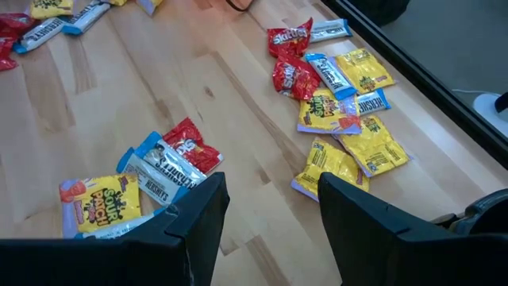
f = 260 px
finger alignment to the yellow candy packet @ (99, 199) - left by 17.7 cm, down by 10.1 cm
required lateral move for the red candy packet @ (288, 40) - right
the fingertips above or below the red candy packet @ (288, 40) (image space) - below
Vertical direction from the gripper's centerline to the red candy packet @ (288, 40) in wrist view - up
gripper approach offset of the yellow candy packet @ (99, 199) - 14.2 cm
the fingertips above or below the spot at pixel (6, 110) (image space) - below
